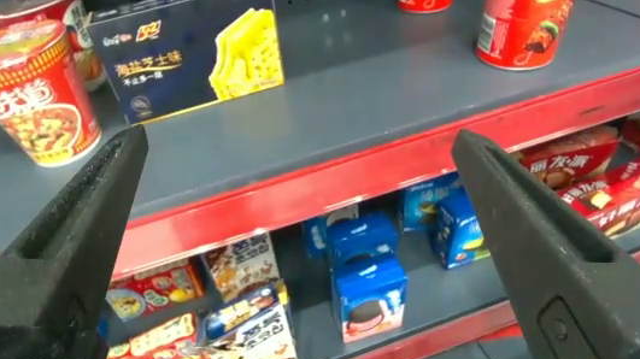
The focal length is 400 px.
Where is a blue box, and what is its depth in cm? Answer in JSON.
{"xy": [371, 280], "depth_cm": 52.7}
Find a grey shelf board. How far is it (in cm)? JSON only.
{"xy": [391, 78], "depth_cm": 38.7}
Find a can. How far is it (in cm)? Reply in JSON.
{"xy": [12, 66], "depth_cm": 28.3}
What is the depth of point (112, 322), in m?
0.662
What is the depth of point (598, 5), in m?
0.449
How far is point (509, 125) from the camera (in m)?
0.341
